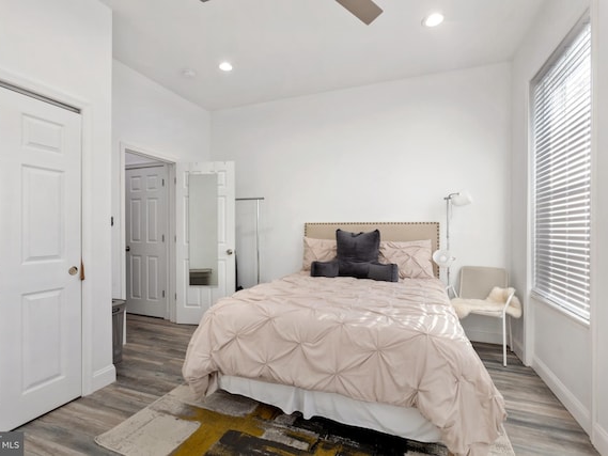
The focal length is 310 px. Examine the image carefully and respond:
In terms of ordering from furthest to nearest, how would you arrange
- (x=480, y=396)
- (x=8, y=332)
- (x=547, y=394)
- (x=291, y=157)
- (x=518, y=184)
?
1. (x=291, y=157)
2. (x=518, y=184)
3. (x=547, y=394)
4. (x=8, y=332)
5. (x=480, y=396)

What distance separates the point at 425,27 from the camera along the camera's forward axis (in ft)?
9.05

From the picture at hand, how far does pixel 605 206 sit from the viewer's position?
1.75m

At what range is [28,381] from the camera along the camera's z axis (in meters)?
1.92

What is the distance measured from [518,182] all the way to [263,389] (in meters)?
3.04

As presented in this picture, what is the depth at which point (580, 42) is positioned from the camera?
2175 mm

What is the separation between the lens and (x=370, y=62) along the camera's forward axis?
3347 millimetres

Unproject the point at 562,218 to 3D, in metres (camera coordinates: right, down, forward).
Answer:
(1.90, -0.07, 2.38)

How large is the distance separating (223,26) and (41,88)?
1.50m

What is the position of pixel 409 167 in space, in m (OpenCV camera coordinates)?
(1.25, -0.72, 3.76)

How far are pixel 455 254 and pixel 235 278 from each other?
108 inches

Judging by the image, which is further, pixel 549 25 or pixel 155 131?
pixel 155 131

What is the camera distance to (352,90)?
13.0 ft

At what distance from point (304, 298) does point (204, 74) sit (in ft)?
9.24

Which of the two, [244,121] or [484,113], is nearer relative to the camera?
[484,113]

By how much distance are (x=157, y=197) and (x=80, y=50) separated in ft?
7.41

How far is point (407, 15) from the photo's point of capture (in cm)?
259

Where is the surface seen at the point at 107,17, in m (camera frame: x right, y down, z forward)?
(-1.56, -1.67, 2.41)

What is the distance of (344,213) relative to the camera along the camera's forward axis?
4005mm

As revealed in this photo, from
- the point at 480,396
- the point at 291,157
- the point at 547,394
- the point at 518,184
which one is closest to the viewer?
the point at 480,396

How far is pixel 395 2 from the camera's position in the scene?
2.44 m

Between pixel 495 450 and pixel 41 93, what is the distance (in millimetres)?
3499

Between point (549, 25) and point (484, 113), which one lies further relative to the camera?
point (484, 113)
